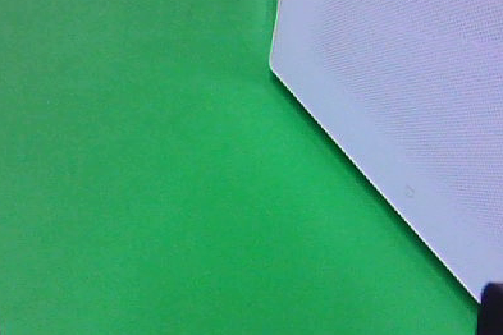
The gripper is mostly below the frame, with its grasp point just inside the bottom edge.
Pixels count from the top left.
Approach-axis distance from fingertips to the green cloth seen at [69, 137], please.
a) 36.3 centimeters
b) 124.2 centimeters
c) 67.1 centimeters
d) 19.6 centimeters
a)
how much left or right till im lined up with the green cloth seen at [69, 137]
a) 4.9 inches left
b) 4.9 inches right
a)
